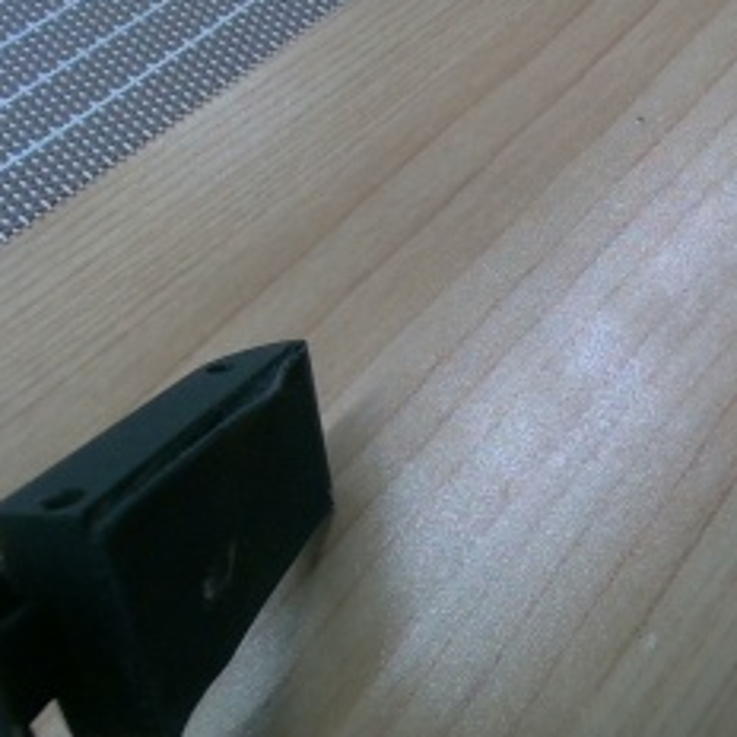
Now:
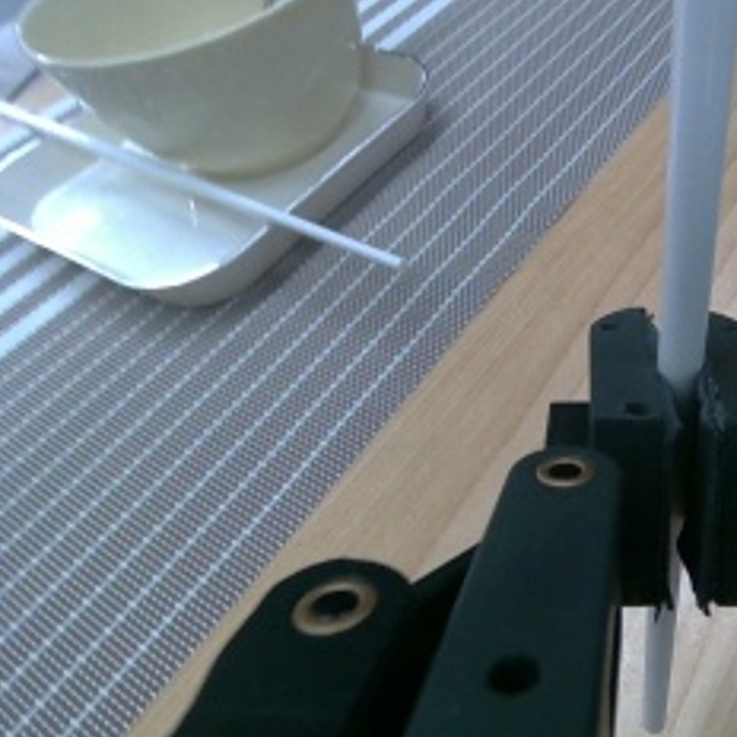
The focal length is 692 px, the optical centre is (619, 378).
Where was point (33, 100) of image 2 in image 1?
out of view
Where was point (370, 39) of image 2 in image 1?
out of view
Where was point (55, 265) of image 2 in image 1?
out of view
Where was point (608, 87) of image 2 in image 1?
out of view
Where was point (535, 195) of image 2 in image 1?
out of view
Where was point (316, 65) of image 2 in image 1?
out of view
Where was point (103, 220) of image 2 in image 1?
out of view
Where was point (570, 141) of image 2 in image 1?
out of view
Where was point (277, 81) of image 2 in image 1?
out of view
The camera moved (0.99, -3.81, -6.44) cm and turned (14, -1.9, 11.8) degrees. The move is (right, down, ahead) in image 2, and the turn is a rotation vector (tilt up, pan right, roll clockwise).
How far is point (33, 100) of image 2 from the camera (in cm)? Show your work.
Same point in image 1: out of view, so can't triangulate
Depth ≈ 36.2 cm
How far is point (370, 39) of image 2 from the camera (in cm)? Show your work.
Same point in image 1: out of view, so can't triangulate
Depth ≈ 35.7 cm
